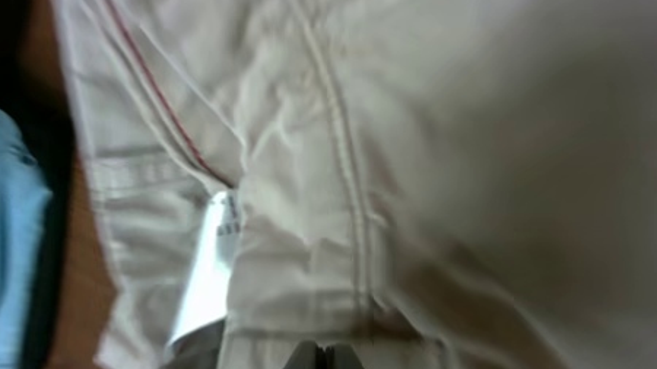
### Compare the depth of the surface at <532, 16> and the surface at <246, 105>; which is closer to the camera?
surface at <532, 16>

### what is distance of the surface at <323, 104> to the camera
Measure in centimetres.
19.2

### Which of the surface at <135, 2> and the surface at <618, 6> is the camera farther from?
surface at <135, 2>

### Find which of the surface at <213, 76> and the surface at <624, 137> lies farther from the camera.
surface at <213, 76>

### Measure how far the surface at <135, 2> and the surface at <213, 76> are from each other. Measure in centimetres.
6.0

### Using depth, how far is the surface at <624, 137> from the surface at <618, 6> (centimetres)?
4.0

